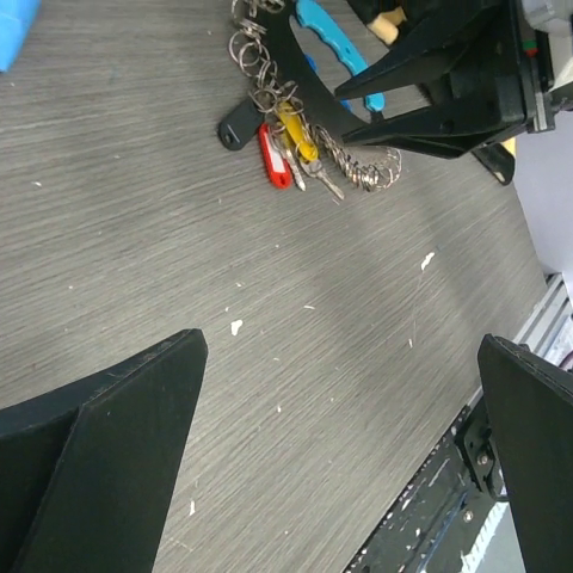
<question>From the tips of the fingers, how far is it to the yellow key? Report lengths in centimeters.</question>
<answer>25.4 centimeters</answer>
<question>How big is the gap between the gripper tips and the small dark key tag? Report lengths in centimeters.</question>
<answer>22.7 centimeters</answer>
